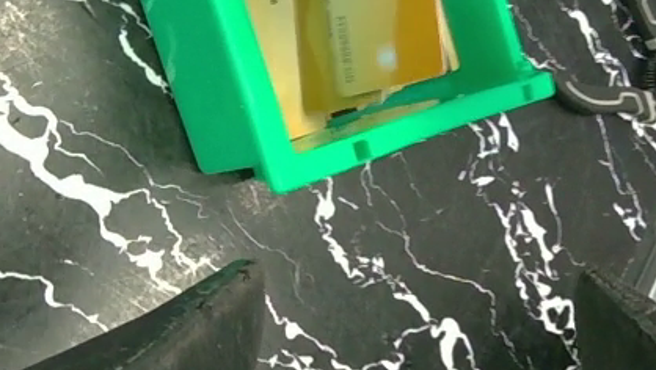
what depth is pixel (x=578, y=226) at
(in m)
0.408 m
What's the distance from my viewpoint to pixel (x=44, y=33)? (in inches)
10.2 in
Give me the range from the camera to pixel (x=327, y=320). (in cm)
31.2 cm
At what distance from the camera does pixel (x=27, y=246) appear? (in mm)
252 mm
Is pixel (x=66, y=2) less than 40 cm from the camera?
yes
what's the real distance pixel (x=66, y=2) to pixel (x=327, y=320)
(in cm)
16.6 cm
